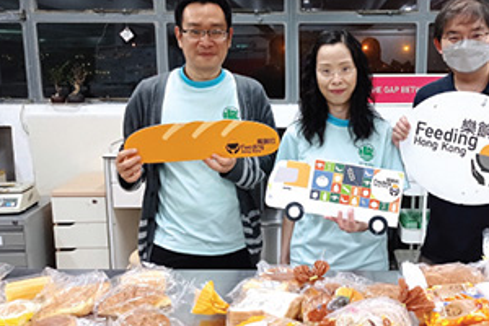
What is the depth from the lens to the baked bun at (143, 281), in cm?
137.8
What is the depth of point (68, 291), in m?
1.284
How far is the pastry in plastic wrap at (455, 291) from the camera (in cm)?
125.9
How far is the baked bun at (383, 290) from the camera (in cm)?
129.1
